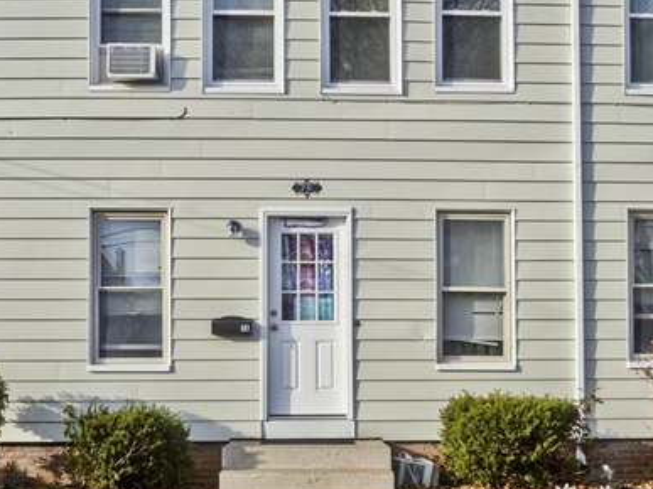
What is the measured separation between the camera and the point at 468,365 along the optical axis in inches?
378

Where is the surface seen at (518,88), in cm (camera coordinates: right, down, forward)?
(180, -147, 990)

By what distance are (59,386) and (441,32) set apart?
16.2ft

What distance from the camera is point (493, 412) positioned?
864cm

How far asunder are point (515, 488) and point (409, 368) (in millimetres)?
1509

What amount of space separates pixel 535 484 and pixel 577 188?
2.89 m

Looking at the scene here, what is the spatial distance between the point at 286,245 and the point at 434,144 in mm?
1700

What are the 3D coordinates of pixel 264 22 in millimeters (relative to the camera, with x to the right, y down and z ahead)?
(-613, -2108, 9749)

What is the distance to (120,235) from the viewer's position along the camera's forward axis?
30.9 feet

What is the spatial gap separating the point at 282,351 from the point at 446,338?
1.58m

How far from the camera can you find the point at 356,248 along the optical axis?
9.54 m

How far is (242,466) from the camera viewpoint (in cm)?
835

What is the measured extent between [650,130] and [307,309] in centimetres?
371

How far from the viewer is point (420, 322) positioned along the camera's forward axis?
9578 mm

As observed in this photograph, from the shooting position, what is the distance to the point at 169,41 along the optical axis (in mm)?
9538

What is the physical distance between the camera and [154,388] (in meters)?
9.21

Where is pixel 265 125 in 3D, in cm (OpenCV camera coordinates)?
(-59, -111, 955)

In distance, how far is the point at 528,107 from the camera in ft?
32.5
